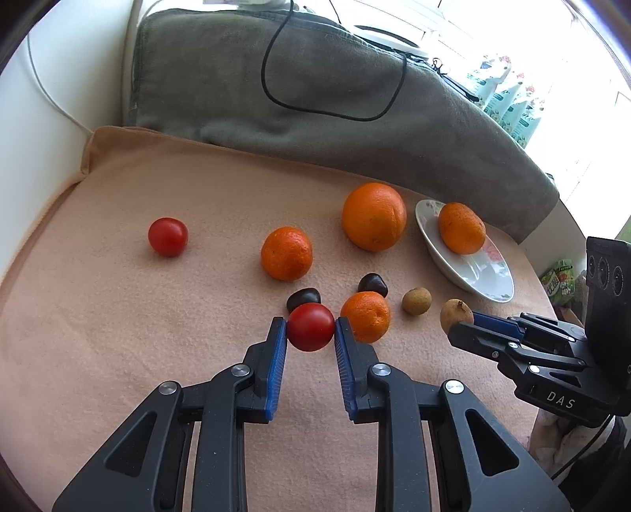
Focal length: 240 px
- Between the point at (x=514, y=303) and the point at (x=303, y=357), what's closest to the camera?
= point at (x=303, y=357)
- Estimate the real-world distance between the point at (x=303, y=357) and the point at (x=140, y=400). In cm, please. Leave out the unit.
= 10.9
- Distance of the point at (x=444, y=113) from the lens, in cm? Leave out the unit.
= 23.4
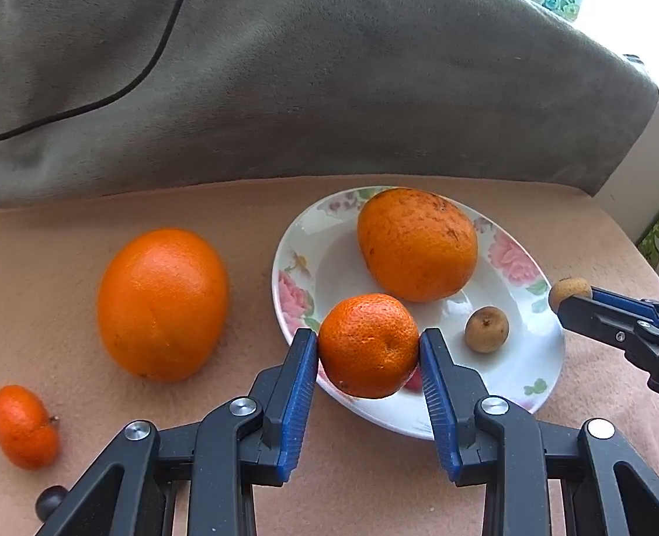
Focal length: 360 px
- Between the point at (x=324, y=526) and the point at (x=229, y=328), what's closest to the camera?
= point at (x=324, y=526)
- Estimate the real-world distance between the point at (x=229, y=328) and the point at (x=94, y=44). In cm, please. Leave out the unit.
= 18.3
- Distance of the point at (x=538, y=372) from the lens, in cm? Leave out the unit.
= 17.1
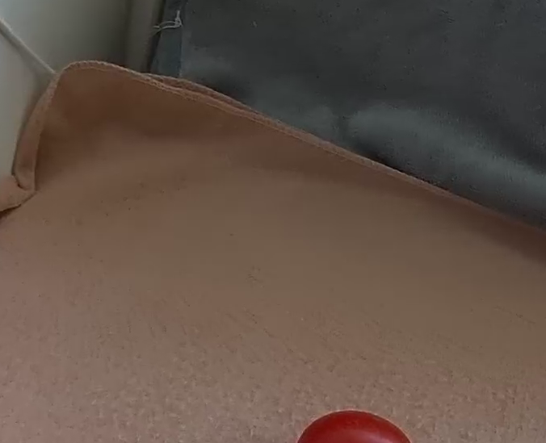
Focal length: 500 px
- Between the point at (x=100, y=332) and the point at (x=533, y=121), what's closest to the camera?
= point at (x=100, y=332)
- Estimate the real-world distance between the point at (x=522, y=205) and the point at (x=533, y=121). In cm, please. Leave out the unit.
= 4.5
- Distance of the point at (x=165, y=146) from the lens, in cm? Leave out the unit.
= 23.4
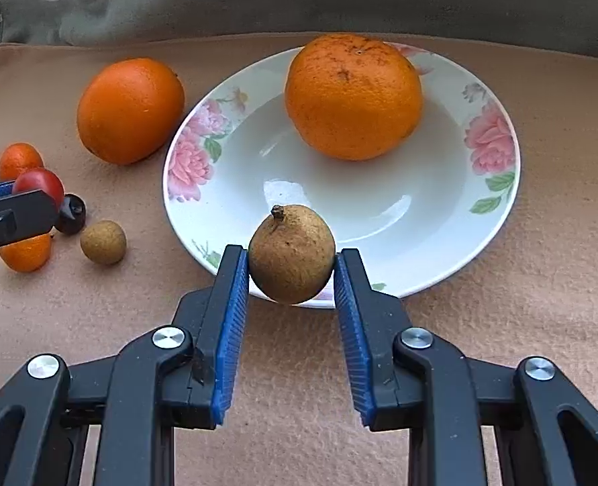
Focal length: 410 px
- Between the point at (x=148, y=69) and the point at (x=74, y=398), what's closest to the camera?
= point at (x=74, y=398)
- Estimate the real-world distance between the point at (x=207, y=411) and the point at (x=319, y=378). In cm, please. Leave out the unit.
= 10.1
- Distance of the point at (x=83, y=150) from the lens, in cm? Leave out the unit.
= 27.8
